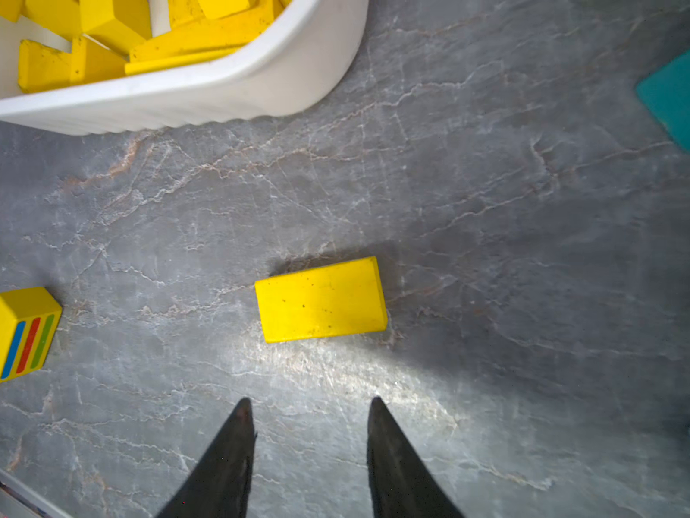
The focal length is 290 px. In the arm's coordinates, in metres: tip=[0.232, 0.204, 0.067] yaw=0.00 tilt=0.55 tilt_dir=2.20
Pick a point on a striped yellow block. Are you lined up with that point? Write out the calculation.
Striped yellow block: at (22, 334)
Where the gripper would land: (345, 356)
Gap right in the picture: about -0.225 m
Gap up in the picture: about -0.007 m (measured parallel to the ground, though from here the point appears above the landing spot)
Picture right, in the arm's axes = (cos(yaw), sin(yaw)) = (cos(0.00), sin(0.00)) = (1.000, 0.000)
Picture up, in the arm's axes = (-sin(yaw), cos(yaw)) = (0.000, 1.000)
Move = gap right * picture right + gap up * picture up = -0.225 * (1.000, 0.000) + (-0.007) * (0.000, 1.000) = (-0.225, -0.007) m
New position = tip + move = (0.232, 0.204) + (-0.225, -0.007) = (0.007, 0.197) m
Length of the move = sqrt((-0.225)^2 + (-0.007)^2) = 0.225 m
Lined up (within 0.02 m)? 0.225 >= 0.02, so no
